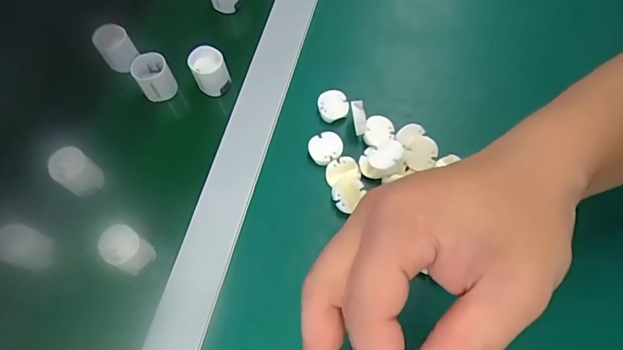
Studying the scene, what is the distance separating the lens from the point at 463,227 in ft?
0.572

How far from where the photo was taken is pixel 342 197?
360 millimetres

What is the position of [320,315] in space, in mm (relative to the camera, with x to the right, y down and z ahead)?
(4, 59, 194)

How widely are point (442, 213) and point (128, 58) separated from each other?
362 mm

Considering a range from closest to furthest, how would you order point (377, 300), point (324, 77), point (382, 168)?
point (377, 300) < point (382, 168) < point (324, 77)

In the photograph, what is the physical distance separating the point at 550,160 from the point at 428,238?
0.271ft

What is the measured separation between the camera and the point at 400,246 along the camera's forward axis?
17.4 centimetres

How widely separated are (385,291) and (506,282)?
46mm

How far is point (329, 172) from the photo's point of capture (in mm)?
375

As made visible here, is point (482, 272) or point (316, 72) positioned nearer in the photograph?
point (482, 272)

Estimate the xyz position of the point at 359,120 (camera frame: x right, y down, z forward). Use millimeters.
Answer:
(39, -44, 376)

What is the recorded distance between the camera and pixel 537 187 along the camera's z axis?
0.201m

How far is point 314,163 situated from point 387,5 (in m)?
0.180

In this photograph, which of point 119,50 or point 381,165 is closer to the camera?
point 381,165

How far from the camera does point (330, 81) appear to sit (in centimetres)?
40.7

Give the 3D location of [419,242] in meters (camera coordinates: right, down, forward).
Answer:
(0.040, 0.025, 0.175)

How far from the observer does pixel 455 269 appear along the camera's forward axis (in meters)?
0.180

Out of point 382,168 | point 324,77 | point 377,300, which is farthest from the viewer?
point 324,77

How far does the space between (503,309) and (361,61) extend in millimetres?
295

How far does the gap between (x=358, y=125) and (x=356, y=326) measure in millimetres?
226

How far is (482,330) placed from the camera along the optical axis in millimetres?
176

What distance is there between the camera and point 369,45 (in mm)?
433

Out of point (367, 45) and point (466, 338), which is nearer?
point (466, 338)
